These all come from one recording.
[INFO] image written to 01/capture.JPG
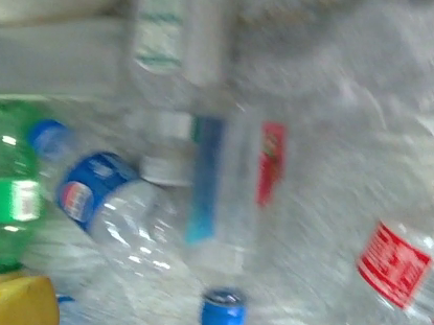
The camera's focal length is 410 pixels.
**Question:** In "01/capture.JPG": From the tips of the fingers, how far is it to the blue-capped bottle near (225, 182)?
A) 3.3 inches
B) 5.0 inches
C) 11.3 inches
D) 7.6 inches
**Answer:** D)

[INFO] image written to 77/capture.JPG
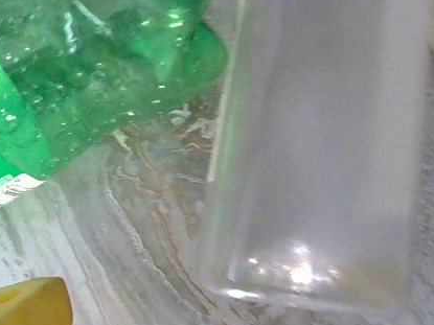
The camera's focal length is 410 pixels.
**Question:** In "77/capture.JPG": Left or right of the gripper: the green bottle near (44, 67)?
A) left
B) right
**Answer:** A)

